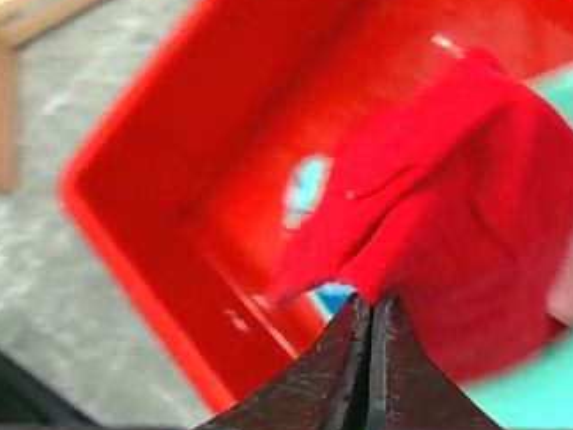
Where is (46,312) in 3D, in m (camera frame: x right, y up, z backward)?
(-0.163, -0.068, -0.511)

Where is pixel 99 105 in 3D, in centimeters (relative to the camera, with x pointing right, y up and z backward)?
(-13.6, 8.1, -54.3)

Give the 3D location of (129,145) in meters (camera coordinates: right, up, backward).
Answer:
(-0.088, 0.039, -0.418)

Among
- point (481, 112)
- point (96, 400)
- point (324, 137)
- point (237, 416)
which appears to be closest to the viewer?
point (237, 416)

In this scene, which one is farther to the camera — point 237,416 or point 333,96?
point 333,96

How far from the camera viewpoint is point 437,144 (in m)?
0.145

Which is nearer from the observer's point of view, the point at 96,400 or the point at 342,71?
the point at 342,71

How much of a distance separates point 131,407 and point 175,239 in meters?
0.107

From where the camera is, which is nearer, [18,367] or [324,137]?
[324,137]

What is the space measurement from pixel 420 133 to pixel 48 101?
0.480 m

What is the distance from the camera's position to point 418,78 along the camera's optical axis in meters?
0.396

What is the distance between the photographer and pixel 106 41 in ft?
1.836

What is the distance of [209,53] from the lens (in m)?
0.409

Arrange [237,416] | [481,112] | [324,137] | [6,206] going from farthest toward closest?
[6,206], [324,137], [481,112], [237,416]

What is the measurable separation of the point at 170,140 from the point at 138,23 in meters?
0.159

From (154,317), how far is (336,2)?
22.1 cm

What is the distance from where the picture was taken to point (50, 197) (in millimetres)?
543

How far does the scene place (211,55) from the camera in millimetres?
410

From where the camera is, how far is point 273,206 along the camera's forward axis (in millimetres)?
427

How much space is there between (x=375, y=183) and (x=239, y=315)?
26.2 centimetres

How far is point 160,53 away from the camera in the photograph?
0.403m

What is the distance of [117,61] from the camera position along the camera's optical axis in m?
0.547

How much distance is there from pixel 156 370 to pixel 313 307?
11.6 cm
